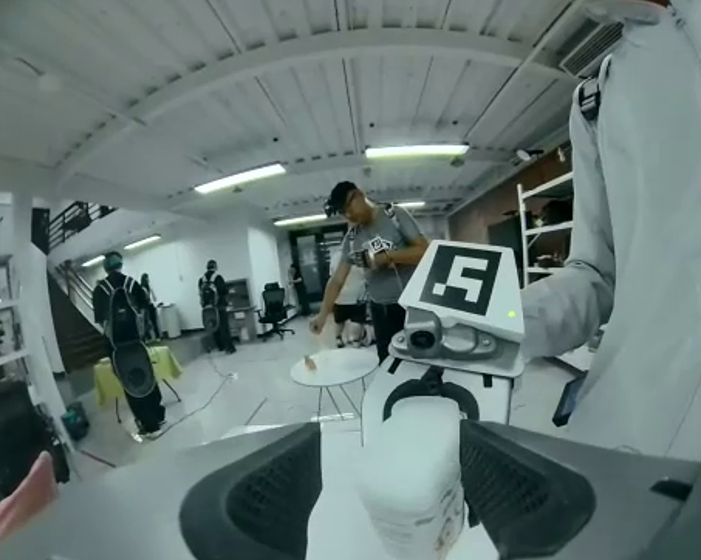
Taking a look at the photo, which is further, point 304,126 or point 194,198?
point 194,198

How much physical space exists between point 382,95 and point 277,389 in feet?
11.302

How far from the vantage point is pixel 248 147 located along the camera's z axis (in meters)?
2.989

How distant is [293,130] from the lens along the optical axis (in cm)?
277.6

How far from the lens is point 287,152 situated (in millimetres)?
3305

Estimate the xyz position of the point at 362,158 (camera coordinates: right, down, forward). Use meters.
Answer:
(0.151, -1.936, 3.602)

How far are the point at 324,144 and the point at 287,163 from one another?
0.758 meters

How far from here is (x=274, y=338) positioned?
4.904 meters

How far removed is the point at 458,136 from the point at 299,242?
4.125 metres

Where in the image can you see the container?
(410, 483)

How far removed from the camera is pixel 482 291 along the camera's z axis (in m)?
0.146

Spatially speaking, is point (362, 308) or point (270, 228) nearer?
point (362, 308)

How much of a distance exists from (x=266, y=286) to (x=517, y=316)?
5520mm

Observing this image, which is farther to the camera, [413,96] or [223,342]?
[223,342]

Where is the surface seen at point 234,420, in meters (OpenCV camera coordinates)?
(-1.158, 1.290, 1.960)

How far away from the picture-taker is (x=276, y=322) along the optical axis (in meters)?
5.154

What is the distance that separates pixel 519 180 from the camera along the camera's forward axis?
3.298m

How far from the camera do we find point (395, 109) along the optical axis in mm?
2450
